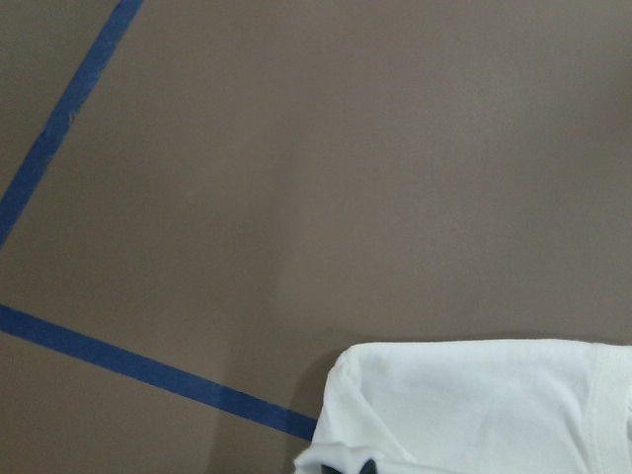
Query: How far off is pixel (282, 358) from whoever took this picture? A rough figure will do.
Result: Around 0.21 metres
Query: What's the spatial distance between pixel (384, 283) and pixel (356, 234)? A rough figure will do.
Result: Around 0.03 metres
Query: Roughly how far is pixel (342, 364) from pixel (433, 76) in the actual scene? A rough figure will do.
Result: Around 0.17 metres
